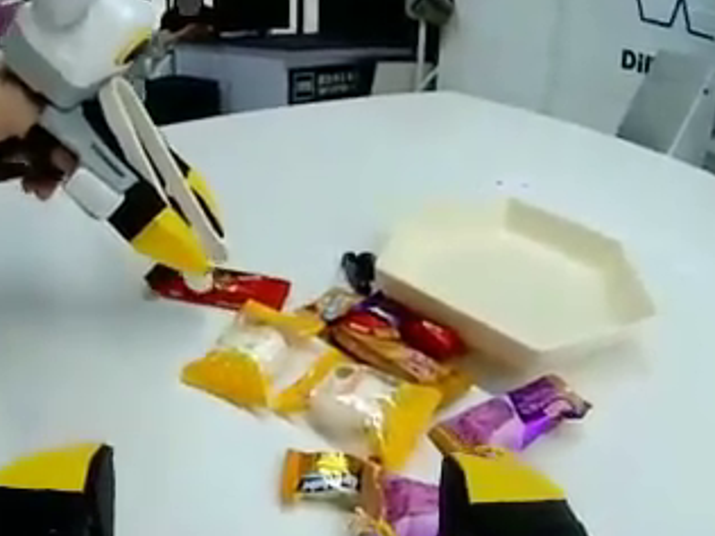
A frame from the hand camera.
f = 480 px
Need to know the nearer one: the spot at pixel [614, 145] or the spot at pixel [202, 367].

The spot at pixel [202, 367]

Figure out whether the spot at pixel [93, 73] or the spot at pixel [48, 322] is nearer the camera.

The spot at pixel [93, 73]

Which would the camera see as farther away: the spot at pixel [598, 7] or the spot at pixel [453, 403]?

The spot at pixel [598, 7]

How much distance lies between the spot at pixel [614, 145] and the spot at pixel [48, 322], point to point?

About 0.994 meters

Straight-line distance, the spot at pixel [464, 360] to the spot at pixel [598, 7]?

About 2.664 meters

